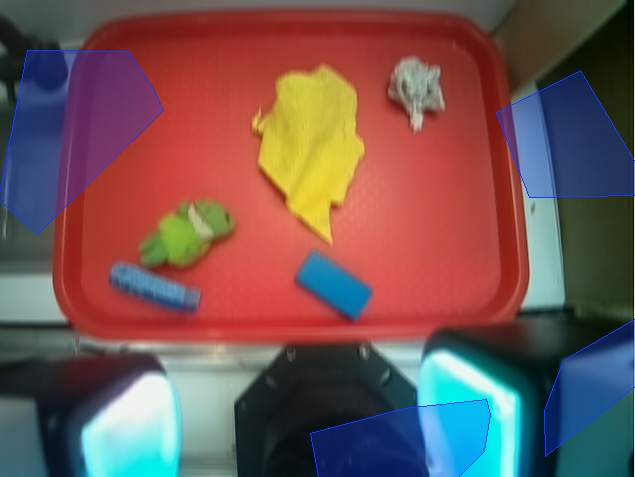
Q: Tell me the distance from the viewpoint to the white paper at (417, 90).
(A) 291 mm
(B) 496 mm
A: A
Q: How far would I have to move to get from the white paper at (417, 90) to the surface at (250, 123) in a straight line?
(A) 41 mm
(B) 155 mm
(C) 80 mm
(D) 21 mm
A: B
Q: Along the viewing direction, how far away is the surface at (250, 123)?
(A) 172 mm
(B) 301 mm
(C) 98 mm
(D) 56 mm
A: B
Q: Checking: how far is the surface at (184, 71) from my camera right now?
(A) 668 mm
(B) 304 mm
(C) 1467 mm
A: B
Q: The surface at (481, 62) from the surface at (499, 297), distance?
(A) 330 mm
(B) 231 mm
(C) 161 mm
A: B
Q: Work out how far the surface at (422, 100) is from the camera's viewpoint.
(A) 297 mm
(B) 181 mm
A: A
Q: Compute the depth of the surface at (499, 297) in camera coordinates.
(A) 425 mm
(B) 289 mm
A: B
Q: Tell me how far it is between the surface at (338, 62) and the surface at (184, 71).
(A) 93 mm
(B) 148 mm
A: B
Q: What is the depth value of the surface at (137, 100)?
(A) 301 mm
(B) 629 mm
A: A
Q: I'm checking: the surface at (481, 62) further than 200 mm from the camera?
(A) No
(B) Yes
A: B
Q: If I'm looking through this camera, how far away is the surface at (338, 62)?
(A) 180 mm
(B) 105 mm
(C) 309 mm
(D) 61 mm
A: C
